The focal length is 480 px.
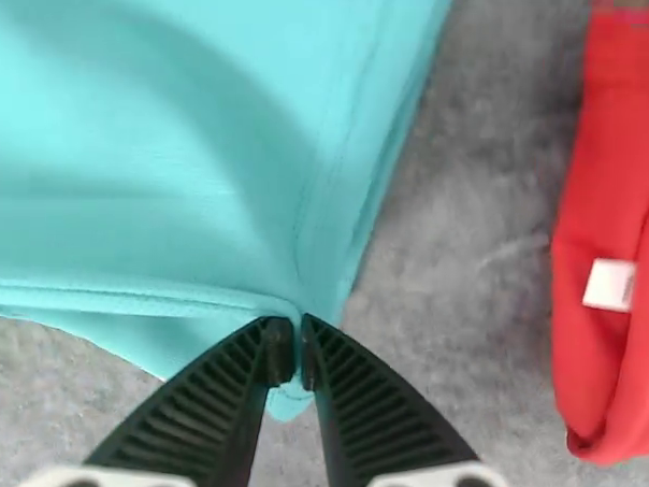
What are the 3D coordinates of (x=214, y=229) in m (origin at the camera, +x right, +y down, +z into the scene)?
(-0.034, -0.004, 0.152)

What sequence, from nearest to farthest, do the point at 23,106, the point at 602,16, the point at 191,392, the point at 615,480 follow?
1. the point at 191,392
2. the point at 602,16
3. the point at 23,106
4. the point at 615,480

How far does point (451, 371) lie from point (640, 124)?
118 millimetres

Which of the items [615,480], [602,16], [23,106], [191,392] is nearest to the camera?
[191,392]

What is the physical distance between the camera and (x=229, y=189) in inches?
5.86

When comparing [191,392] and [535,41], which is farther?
[535,41]

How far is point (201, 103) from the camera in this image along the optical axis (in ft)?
0.469

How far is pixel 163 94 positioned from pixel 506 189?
0.114 metres

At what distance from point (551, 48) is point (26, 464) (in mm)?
294

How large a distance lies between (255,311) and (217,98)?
6.3 cm

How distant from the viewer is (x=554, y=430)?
21.7 cm

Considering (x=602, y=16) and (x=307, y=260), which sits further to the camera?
(x=307, y=260)

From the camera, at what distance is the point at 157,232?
0.499 feet

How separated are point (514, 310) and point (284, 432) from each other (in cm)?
11.7

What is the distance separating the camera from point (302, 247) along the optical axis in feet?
0.523

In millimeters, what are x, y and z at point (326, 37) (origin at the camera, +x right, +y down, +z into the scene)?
(0, -58, 137)

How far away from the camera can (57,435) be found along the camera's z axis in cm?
23.3

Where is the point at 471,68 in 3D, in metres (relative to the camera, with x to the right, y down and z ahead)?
(0.045, -0.053, 0.148)

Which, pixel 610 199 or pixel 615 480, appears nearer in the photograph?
pixel 610 199

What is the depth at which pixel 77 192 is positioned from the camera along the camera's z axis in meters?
0.151

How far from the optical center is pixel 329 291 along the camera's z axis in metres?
0.167

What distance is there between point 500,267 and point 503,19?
84 mm

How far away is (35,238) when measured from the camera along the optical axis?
0.149 metres
